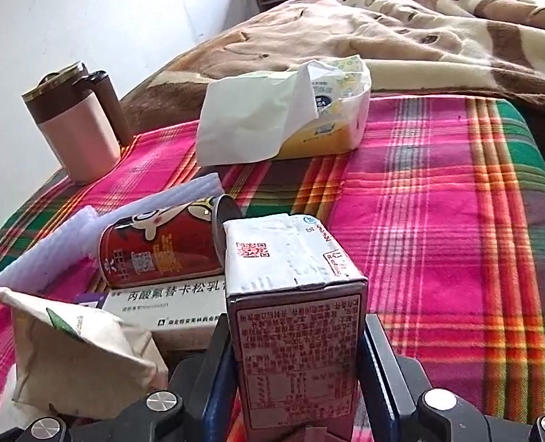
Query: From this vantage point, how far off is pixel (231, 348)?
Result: 101 mm
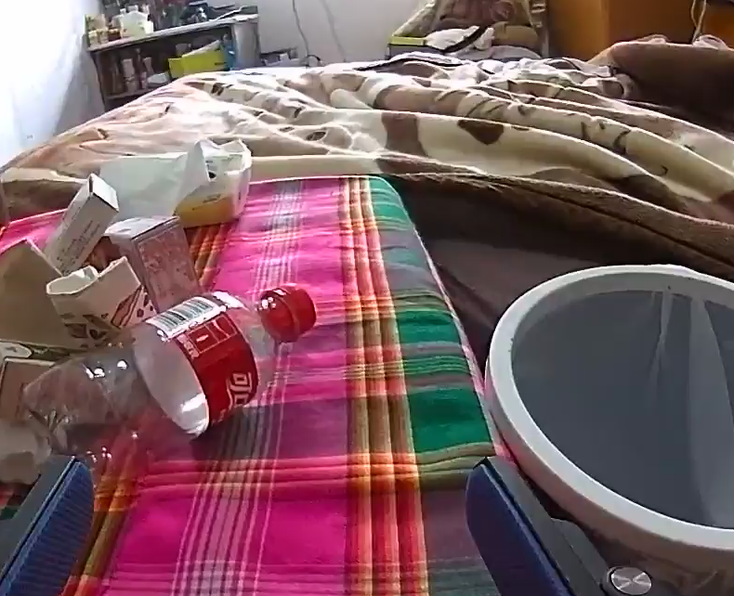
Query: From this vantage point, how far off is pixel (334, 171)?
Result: 742 mm
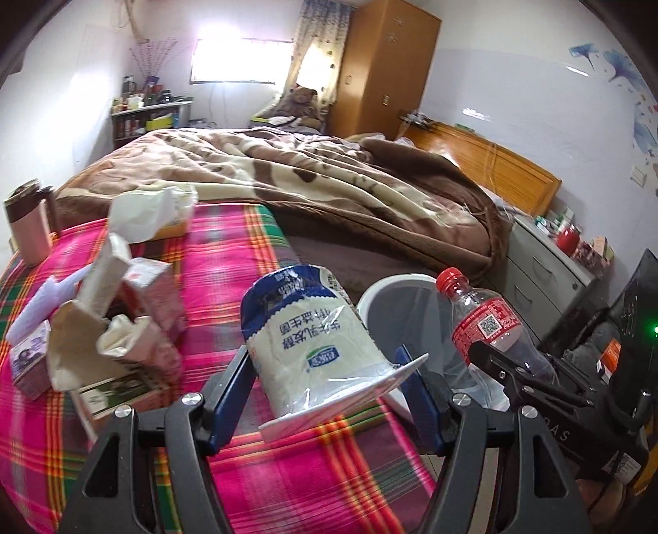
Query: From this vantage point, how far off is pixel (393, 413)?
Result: 206 mm
